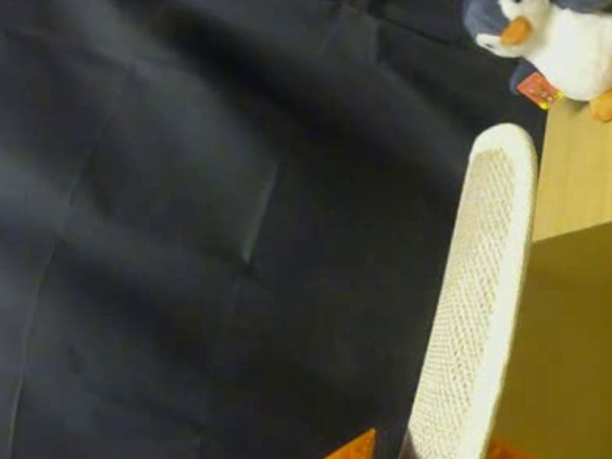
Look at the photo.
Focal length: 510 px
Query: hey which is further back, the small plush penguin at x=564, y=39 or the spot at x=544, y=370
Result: the small plush penguin at x=564, y=39
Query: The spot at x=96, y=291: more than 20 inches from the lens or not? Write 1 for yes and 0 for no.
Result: 1
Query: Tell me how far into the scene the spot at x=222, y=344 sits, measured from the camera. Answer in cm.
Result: 86.7 centimetres
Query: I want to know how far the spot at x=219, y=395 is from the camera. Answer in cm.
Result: 84.9 centimetres
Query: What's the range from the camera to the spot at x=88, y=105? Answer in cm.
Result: 90.2 centimetres
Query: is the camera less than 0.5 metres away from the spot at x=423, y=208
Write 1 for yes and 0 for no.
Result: 0
